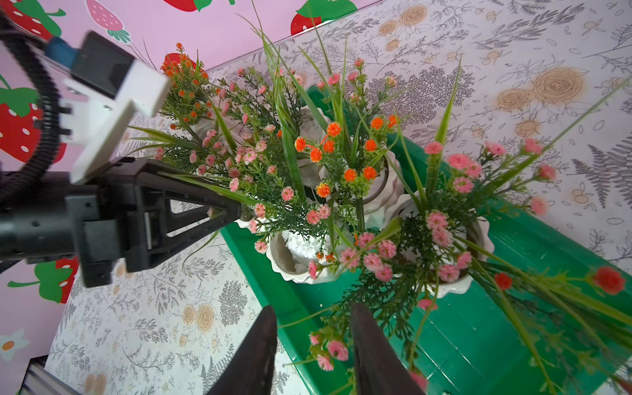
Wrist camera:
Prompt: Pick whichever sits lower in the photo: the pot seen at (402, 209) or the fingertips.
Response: The fingertips

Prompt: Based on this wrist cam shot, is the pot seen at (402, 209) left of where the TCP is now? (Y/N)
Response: N

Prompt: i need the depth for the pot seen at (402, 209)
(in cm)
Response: Approx. 21.4 cm

